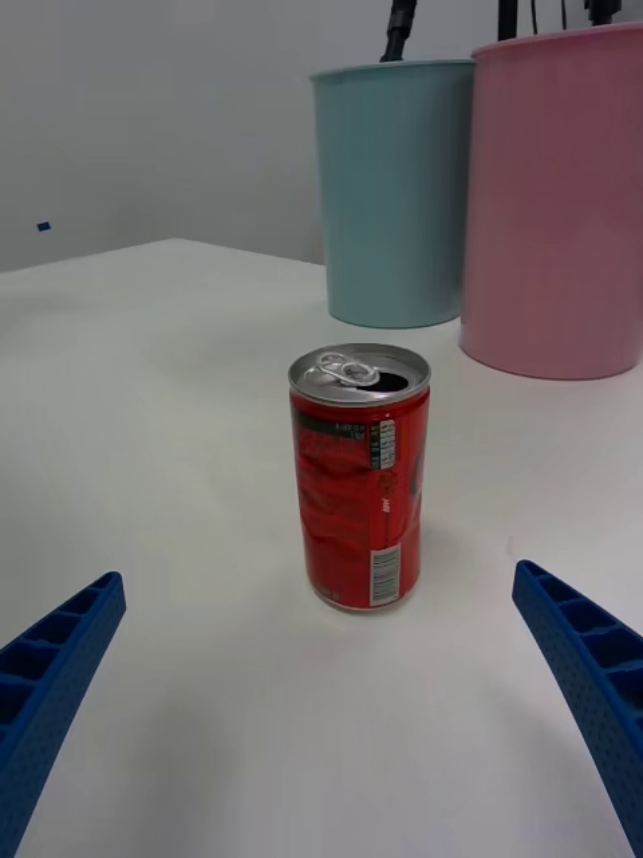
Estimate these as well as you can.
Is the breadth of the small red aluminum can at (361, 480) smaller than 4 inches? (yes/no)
yes
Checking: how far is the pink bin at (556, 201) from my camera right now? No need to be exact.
14 inches
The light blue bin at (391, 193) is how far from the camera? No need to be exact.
18 inches
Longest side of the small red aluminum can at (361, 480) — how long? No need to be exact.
4 inches
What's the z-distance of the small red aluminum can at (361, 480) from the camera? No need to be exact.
7 inches
